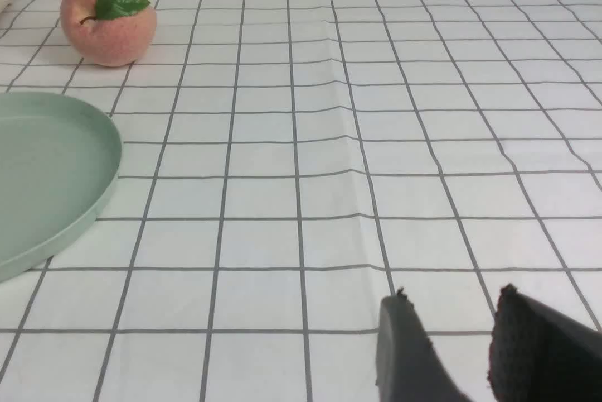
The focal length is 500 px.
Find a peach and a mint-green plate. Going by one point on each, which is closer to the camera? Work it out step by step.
Peach: pixel (112, 41), depth: about 43.6 cm
Mint-green plate: pixel (3, 159), depth: about 35.9 cm
Depths: 35.9 < 43.6
Closer: mint-green plate
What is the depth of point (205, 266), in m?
0.285
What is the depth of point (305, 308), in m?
0.261
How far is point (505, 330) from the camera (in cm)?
10.4
